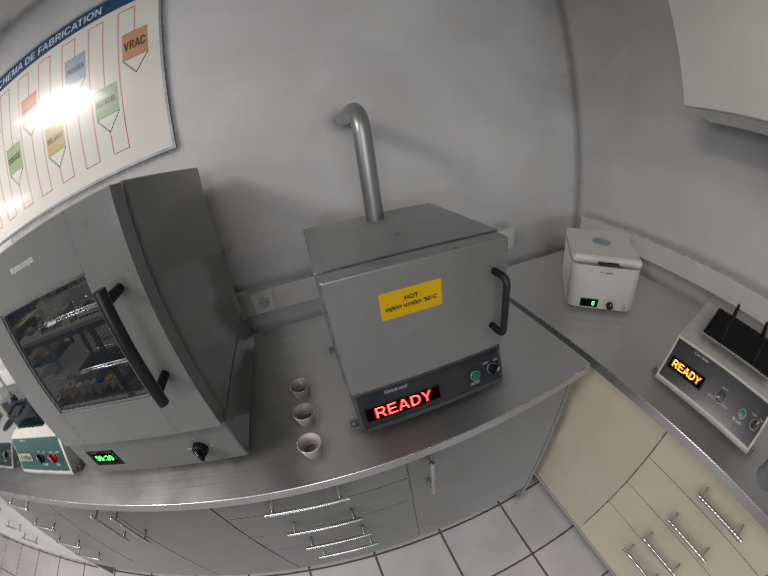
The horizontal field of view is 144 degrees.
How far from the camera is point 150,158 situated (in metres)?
0.654

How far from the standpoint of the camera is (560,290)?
96.1 centimetres

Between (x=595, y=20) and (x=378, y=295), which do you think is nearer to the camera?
(x=378, y=295)

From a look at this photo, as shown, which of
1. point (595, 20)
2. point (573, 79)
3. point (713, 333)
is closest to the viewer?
point (713, 333)

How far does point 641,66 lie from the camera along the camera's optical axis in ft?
2.003

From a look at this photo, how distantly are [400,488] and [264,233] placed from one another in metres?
0.816

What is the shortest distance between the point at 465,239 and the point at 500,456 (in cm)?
65.8

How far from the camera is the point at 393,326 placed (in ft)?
1.677

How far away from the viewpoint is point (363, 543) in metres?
0.791

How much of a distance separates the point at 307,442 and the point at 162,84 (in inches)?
40.20

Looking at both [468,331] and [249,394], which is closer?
[468,331]

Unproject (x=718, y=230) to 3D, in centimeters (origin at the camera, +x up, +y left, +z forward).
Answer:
(19.3, -112.0, 56.0)

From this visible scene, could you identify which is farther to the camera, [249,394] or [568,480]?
[568,480]

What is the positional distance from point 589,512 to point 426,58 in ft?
5.470

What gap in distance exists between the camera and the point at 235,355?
68.4 cm

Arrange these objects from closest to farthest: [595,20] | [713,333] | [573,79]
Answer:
[713,333] < [595,20] < [573,79]

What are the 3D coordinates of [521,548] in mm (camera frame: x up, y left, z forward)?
(-1095, -578, 856)

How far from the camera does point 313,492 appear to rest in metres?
0.563

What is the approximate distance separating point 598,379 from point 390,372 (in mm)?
609

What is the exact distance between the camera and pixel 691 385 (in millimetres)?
421

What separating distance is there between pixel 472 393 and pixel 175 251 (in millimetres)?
674

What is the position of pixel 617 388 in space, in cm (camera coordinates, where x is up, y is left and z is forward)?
(-25.0, -58.0, 57.3)

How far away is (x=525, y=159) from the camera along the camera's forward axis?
1.038 metres
